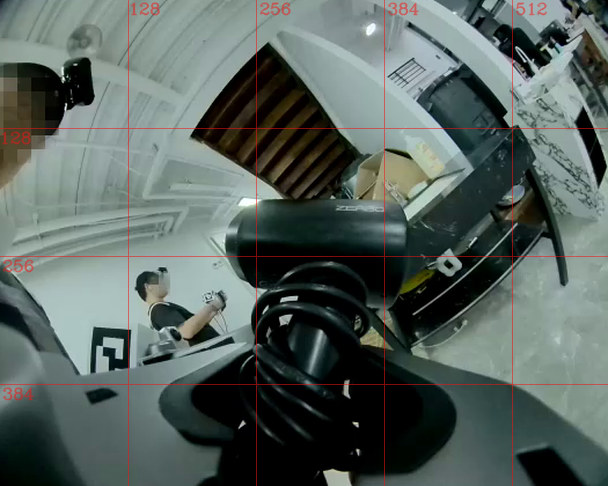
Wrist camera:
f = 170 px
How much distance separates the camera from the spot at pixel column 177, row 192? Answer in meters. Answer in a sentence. In this image, the depth of the spot at pixel column 177, row 192 is roughly 1.95 meters.
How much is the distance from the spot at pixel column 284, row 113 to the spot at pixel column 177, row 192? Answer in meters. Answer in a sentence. Between the spot at pixel column 284, row 113 and the spot at pixel column 177, row 192, the distance is 1.65 meters.
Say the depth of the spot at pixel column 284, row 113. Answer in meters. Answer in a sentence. The spot at pixel column 284, row 113 sits 1.88 meters from the camera.
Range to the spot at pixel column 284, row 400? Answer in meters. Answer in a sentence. Relative to the camera, the spot at pixel column 284, row 400 sits at a depth of 0.06 meters.
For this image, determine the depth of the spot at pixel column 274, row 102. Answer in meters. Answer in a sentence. The spot at pixel column 274, row 102 sits 1.80 meters from the camera.
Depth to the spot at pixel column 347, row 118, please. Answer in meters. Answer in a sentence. The spot at pixel column 347, row 118 appears at a camera distance of 1.95 meters.
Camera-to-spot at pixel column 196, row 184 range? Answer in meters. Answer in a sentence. The spot at pixel column 196, row 184 has a depth from the camera of 2.12 meters.
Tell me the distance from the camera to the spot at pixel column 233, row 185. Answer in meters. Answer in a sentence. From the look of it, the spot at pixel column 233, row 185 is 2.92 meters from the camera.
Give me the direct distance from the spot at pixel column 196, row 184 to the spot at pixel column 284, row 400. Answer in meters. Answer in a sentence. A string stretched from the spot at pixel column 196, row 184 to the spot at pixel column 284, row 400 would measure 2.67 meters.
